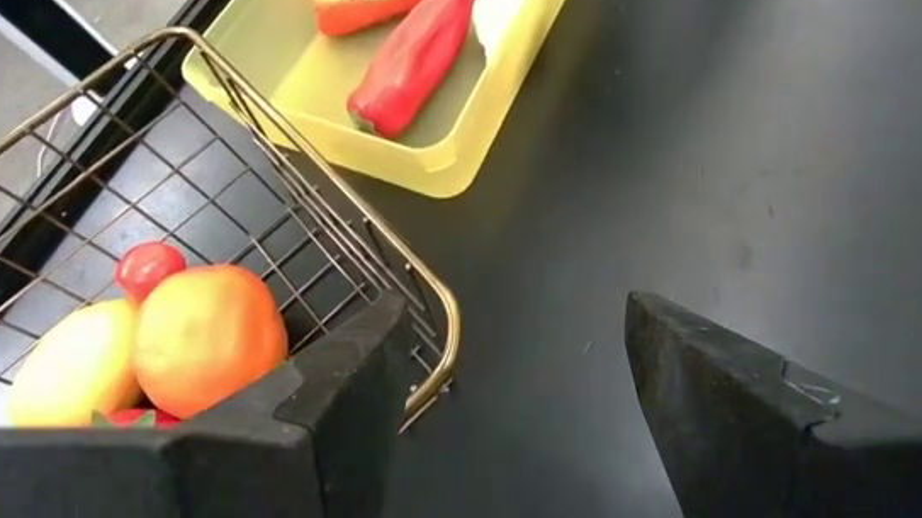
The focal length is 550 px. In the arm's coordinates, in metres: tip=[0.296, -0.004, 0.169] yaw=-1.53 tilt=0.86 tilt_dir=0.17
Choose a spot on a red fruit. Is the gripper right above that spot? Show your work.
Red fruit: at (153, 260)
Going straight down, the gripper lands at: (548, 433)
Offset right in the image ≈ -0.200 m
Offset up in the image ≈ 0.083 m
Image right, in the arm's axes = (cos(yaw), sin(yaw)) = (cos(-1.53), sin(-1.53)) = (0.041, -0.999)
Image up, in the arm's axes = (-sin(yaw), cos(yaw)) = (0.999, 0.041)
Move = offset right × image right + offset up × image up = -0.200 × (0.041, -0.999) + 0.083 × (0.999, 0.041) = (0.075, 0.203) m
Target = tip + move = (0.296, -0.004) + (0.075, 0.203) = (0.371, 0.199) m
Length of the move = √(0.075² + 0.203²) = 0.216 m
Lined up (within 0.02 m)? 0.216 ≥ 0.02, so no
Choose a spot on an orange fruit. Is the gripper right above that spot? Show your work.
Orange fruit: at (211, 345)
Going straight down, the gripper lands at: (548, 433)
Offset right in the image ≈ -0.147 m
Offset up in the image ≈ 0.032 m
Image right, in the arm's axes = (cos(yaw), sin(yaw)) = (cos(-1.53), sin(-1.53)) = (0.041, -0.999)
Image up, in the arm's axes = (-sin(yaw), cos(yaw)) = (0.999, 0.041)
Move = offset right × image right + offset up × image up = -0.147 × (0.041, -0.999) + 0.032 × (0.999, 0.041) = (0.026, 0.148) m
Target = tip + move = (0.296, -0.004) + (0.026, 0.148) = (0.322, 0.144) m
Length of the move = √(0.026² + 0.148²) = 0.150 m
Lined up (within 0.02 m)? 0.150 ≥ 0.02, so no
